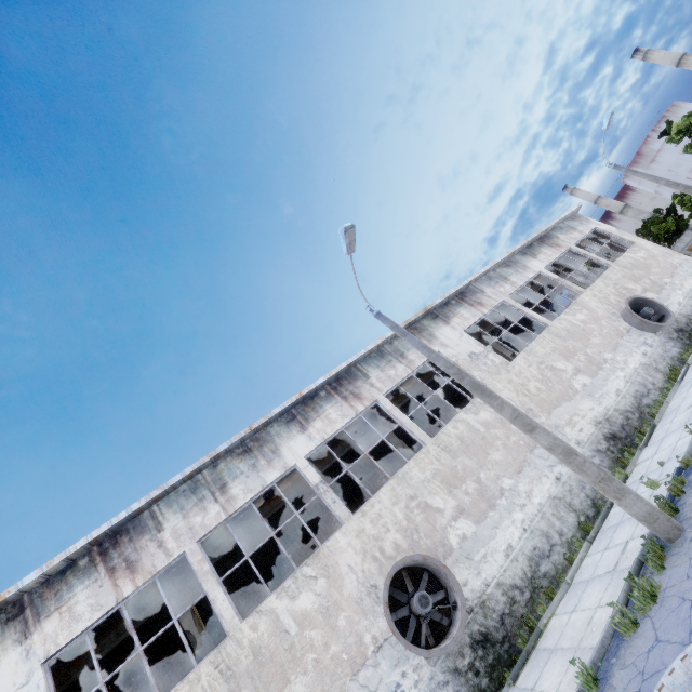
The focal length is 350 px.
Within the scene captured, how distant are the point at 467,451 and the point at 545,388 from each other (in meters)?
5.00

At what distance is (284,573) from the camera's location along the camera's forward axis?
22.9 metres

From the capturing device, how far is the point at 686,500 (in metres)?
7.69

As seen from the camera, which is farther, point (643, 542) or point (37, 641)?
point (37, 641)

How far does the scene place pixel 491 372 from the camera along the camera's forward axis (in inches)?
604

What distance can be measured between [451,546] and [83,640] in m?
13.1

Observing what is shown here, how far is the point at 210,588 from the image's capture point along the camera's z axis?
9766 millimetres

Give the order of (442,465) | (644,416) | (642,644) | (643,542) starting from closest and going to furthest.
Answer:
(642,644), (643,542), (442,465), (644,416)

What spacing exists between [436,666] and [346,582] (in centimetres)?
291

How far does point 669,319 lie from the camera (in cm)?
1738

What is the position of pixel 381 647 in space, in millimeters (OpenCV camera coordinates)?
(921, 7894, 9070)

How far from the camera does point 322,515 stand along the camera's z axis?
27109 mm

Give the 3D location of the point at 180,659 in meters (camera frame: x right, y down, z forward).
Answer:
(-9.07, 17.10, 18.91)

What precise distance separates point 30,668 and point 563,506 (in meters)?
15.6

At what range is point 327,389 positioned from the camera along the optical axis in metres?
14.4

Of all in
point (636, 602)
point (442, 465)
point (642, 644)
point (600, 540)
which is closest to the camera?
point (642, 644)

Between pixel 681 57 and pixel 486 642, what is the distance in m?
80.0

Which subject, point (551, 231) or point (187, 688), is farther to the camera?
point (551, 231)

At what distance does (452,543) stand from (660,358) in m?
13.9

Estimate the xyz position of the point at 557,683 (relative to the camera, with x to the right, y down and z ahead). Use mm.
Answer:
(4176, 6676, 6836)

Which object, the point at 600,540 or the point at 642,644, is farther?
the point at 600,540

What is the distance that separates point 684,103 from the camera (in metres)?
56.7

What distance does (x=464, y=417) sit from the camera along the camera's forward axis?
13758 mm
